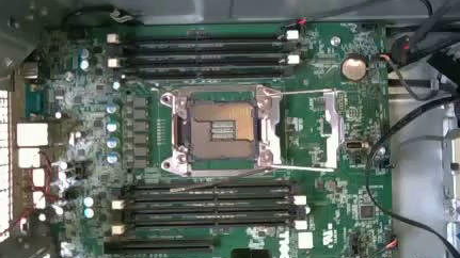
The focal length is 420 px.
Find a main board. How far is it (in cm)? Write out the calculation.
Position in the image: (205, 142)
Edges: (51, 183), (367, 152)
Size in pixels = sqrt((367 - 51)^2 + (183 - 152)^2) = 318 px
Real size ≈ 26.9 cm
Distance from the camera = focal length * real size / size in pixels = 420 * 26.9 / 318 = 35.5 cm
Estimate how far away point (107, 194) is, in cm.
35.6
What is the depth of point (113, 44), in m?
0.349
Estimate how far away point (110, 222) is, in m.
0.355
